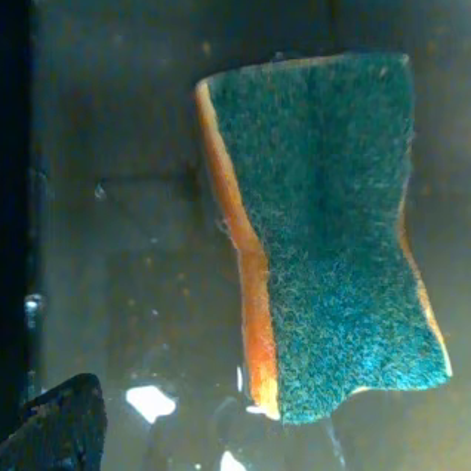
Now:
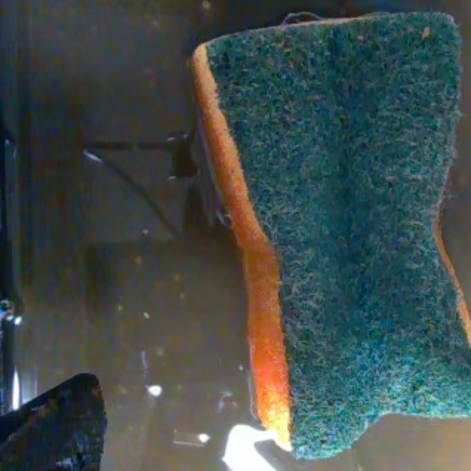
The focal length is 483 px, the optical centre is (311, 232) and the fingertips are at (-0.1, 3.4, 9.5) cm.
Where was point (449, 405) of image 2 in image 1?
[412, 378]
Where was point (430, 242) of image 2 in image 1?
[392, 239]
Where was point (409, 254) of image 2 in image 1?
[375, 249]
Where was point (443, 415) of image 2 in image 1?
[407, 387]
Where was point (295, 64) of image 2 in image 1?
[279, 96]
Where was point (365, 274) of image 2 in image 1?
[339, 267]
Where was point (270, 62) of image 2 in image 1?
[259, 95]
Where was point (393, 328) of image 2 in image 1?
[363, 312]
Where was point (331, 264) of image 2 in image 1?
[310, 258]
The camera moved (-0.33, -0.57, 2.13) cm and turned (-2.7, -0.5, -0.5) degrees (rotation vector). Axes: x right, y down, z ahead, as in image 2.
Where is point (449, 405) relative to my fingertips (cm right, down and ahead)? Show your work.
In image 1: (412, 378)
Lens distortion: small
Corrected for the turn = (412, 378) rotated by (2.7, 0.5, 0.5) degrees = (414, 355)
Shift in y = 355 - 405 = -50 px
Pixels from centre = 355 - 232 = 123 px
Depth = (focal length · move down - pixels from centre · move ahead) / shift = (483 · (-0.57) - 123 · 2.13) / (-50) = (-275.31 - 261.99) / (-50) = -537.3 / (-50) = 10.7 cm
Right of the camera = (x - centre x) · depth / focal length = (449 - 311) · 10.7 / 483 = 3.1 cm
Down from the camera = (y - centre y) · depth / focal length = (405 - 232) · 10.7 / 483 = 3.8 cm
From the fingertips = (right, down, depth) - fingertips = (3.1, 3.8, 10.7) - (-0.1, 3.4, 9.5) = (3.2, 0.4, 1.2) cm
Between the fingers? maybe
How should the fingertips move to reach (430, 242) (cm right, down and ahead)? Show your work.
In image 1: (392, 239)
Lens distortion: small
Corrected for the turn = (392, 239) rotated by (2.7, 0.5, 0.5) degrees = (396, 217)
Shift in x = 396 - 430 = -34 px
Pixels from centre = 396 - 311 = 85 px
Depth = (focal length · move right - pixels from centre · move ahead) / shift = (483 · (-0.33) - 85 · 2.13) / (-34) = (-159.39 - 181.05) / (-34) = -340.44 / (-34) = 10.0 cm
Right of the camera = (x - centre x) · depth / focal length = (430 - 311) · 10.0 / 483 = 2.5 cm
Down from the camera = (y - centre y) · depth / focal length = (242 - 232) · 10.0 / 483 = 0.2 cm
From the fingertips = (right, down, depth) - fingertips = (2.5, 0.2, 10.0) - (-0.1, 3.4, 9.5) = (2.6, -3.2, 0.5) cm
Between the fingers? no
